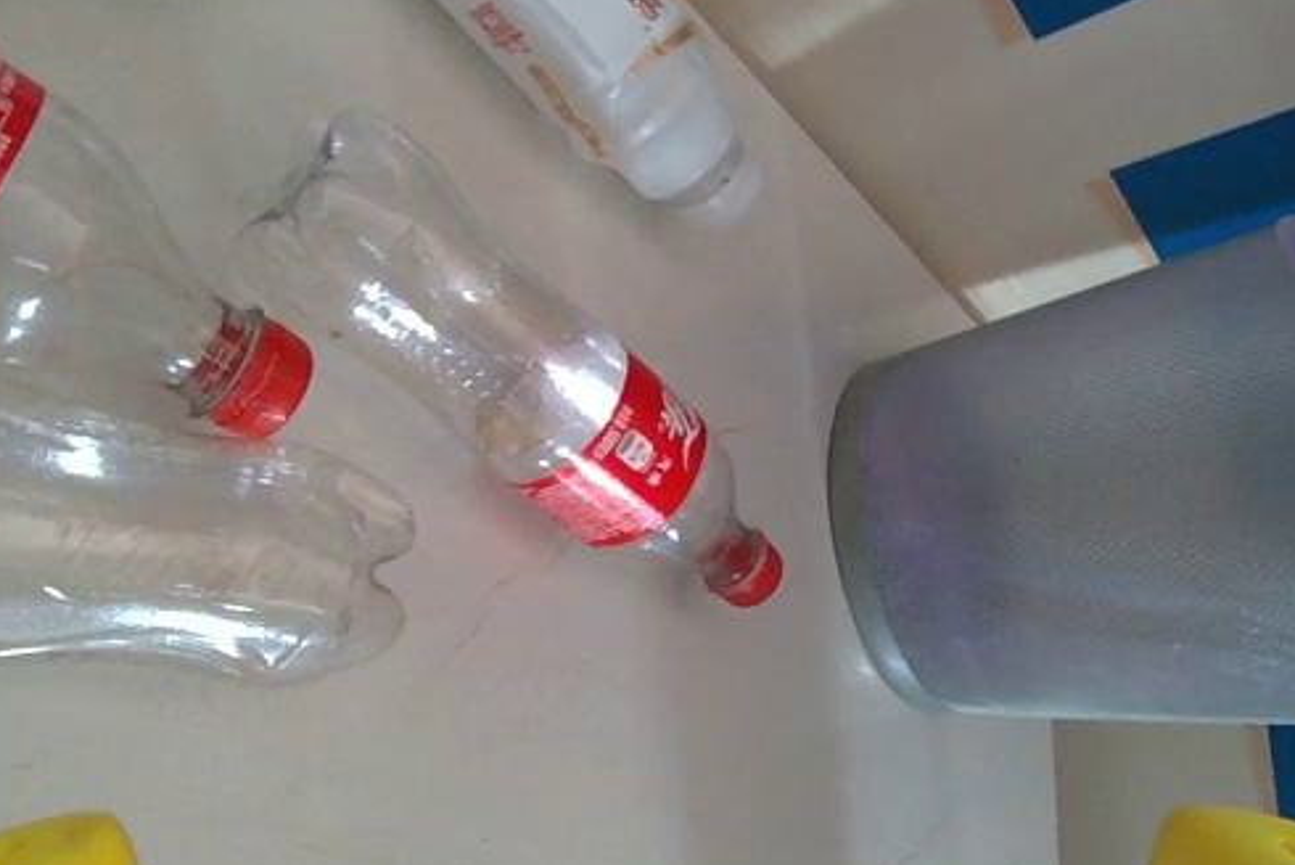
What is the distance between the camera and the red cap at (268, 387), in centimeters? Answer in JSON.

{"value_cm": 26}

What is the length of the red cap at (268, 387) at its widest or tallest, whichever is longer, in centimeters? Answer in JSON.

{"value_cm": 3}

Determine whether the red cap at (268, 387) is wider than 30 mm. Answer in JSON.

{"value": false}

